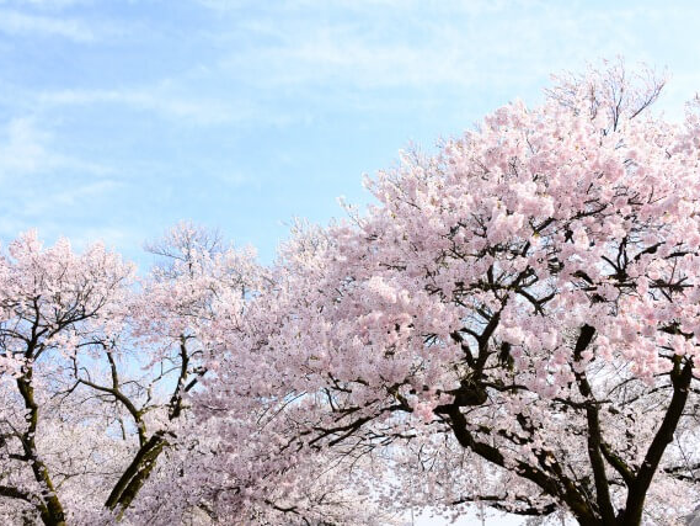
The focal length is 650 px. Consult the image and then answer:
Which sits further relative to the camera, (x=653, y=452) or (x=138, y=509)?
(x=138, y=509)

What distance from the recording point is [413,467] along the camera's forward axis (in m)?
12.6

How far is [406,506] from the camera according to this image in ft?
43.0

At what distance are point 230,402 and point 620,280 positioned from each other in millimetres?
5579

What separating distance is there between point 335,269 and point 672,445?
371 inches

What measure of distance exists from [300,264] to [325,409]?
678 centimetres

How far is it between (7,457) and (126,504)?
106 inches

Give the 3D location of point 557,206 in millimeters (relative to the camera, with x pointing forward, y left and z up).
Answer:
(8294, -2655, 723)

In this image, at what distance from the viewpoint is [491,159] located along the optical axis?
8782mm

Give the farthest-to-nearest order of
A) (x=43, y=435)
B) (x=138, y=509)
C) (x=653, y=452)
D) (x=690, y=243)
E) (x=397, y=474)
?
(x=43, y=435)
(x=397, y=474)
(x=138, y=509)
(x=653, y=452)
(x=690, y=243)

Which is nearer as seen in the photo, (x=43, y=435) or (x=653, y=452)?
(x=653, y=452)

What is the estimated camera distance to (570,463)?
1241 centimetres

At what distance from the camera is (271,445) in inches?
367

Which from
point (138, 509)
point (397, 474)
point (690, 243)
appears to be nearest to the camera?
point (690, 243)

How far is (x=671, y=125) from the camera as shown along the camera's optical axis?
11240mm

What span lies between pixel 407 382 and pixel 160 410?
907cm

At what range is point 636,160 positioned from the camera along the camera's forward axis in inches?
332

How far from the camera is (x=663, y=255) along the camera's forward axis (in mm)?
8151

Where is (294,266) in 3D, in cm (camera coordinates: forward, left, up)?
(1713, 147, -10)

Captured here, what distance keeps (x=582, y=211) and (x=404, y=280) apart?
2.64 metres

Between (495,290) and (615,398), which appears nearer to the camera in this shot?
(495,290)

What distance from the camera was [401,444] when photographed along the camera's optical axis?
9615 millimetres

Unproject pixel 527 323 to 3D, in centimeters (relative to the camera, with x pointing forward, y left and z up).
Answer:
(739, -202, -69)
